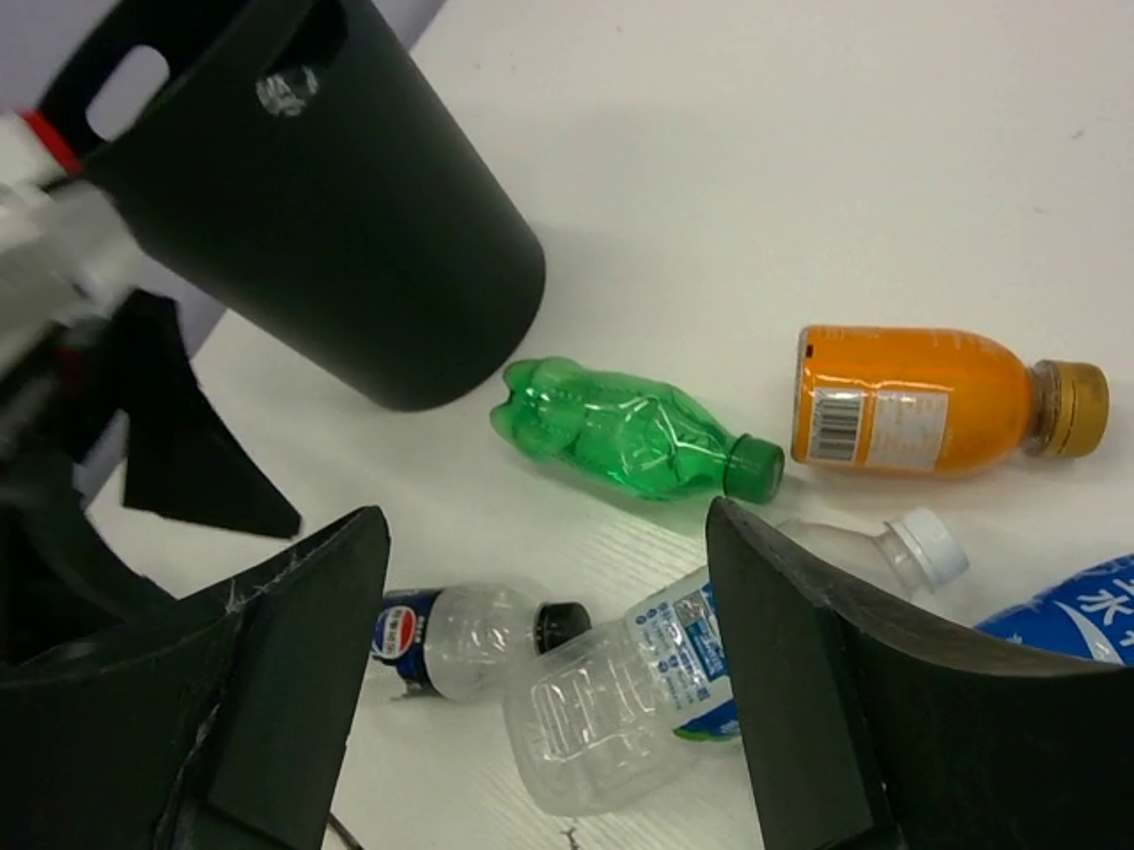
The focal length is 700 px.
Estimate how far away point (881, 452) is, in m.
0.290
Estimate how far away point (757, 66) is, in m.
0.501
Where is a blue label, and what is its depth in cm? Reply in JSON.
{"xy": [403, 620], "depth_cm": 35.3}
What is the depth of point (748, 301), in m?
0.411
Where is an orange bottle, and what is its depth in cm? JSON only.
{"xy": [892, 399], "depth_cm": 28.0}
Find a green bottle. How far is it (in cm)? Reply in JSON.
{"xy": [631, 432], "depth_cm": 34.9}
